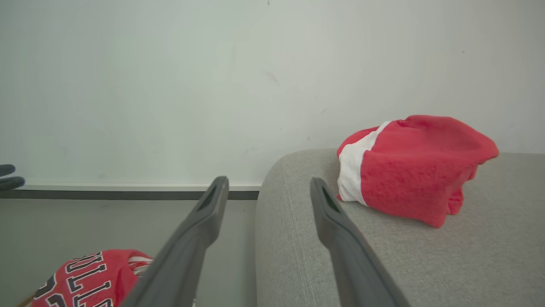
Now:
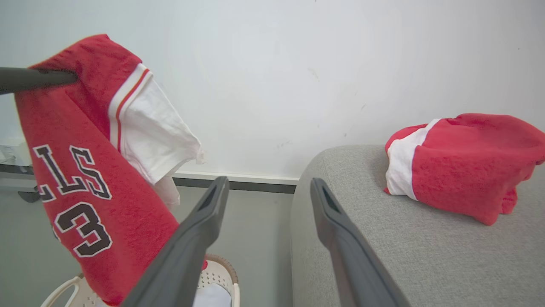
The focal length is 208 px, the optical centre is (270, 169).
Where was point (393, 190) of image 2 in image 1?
[345, 197]
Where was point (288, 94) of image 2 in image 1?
[248, 99]
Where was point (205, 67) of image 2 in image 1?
[156, 72]
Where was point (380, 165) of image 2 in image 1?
[335, 170]
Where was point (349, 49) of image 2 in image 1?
[305, 53]
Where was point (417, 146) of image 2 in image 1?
[365, 151]
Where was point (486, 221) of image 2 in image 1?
[433, 224]
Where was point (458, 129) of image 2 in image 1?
[405, 132]
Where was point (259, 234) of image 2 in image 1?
[225, 245]
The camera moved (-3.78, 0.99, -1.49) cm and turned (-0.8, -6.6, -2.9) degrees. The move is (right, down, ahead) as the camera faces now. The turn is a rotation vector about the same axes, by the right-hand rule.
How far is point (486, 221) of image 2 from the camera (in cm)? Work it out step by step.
Same point in image 1: (433, 224)
Lens distortion: too large to triangulate
Depth ~ 21.8 cm
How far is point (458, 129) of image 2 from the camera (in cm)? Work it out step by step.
Same point in image 1: (405, 132)
Lens distortion: too large to triangulate
Depth ~ 27.9 cm
